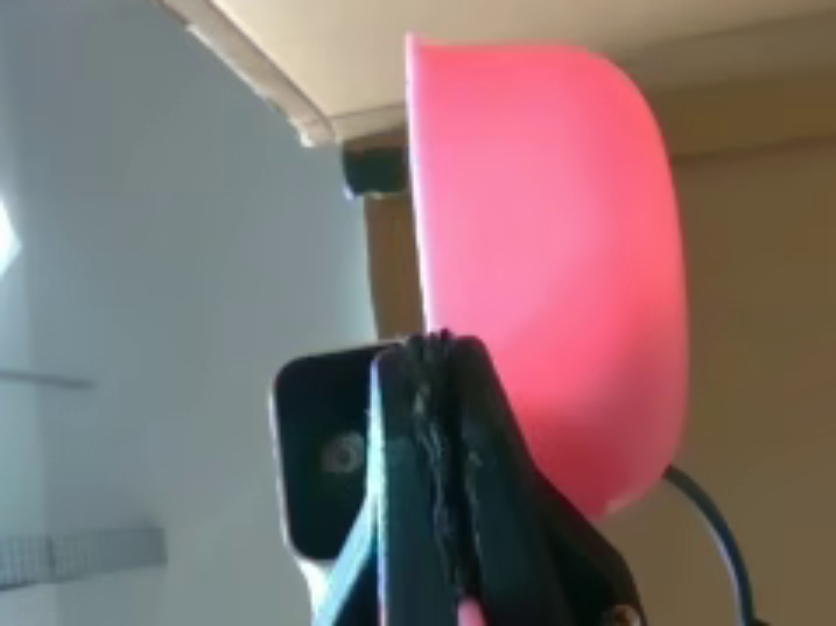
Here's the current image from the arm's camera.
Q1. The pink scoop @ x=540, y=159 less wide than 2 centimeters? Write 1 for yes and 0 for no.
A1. 0

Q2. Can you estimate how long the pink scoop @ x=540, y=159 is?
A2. 6.0 centimeters.

